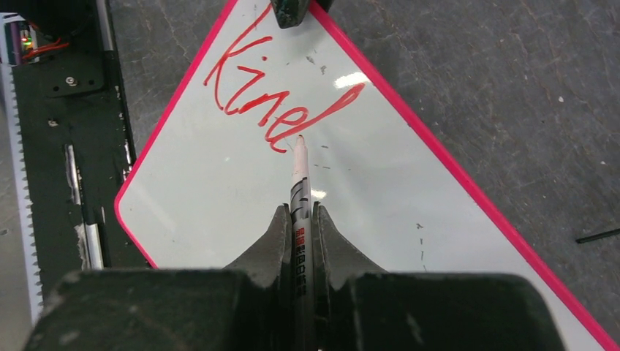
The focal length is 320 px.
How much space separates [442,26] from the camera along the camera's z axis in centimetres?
42.3

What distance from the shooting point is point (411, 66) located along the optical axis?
0.413m

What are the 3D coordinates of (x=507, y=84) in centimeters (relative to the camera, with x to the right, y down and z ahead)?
(26.5, -12.2, 41.7)

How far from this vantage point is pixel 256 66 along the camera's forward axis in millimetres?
205

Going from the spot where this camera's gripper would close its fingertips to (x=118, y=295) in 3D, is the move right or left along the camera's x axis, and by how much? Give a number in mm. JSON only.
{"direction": "left", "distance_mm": 19}

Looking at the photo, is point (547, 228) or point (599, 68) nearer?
point (547, 228)

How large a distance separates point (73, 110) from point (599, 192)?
66.4 cm

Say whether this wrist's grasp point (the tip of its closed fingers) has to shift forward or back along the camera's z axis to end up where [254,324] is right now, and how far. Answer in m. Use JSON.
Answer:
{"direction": "back", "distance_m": 0.109}

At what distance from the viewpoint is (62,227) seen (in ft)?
1.167

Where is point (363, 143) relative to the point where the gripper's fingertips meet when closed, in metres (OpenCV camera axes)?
(0.034, -0.036, 0.039)

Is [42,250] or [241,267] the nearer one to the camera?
[241,267]

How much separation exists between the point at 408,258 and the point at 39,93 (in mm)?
449

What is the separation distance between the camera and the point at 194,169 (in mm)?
261

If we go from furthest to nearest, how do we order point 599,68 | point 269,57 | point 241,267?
1. point 599,68
2. point 269,57
3. point 241,267

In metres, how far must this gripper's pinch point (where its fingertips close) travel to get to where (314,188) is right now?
0.065

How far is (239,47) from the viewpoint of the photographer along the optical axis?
207 mm

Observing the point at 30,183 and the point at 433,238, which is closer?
the point at 433,238

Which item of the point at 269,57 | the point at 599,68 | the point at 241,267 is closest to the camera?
the point at 241,267

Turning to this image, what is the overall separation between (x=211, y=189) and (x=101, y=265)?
0.665 ft

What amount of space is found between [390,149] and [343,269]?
0.120 meters

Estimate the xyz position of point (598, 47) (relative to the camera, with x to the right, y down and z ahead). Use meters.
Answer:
(0.401, -0.179, 0.434)

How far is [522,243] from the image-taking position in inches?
6.61

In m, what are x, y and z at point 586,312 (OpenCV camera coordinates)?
(0.148, 0.072, 0.167)

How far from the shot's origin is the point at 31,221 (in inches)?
13.96

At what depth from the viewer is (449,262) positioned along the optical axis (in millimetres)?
188

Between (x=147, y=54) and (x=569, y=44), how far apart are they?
56.4 centimetres
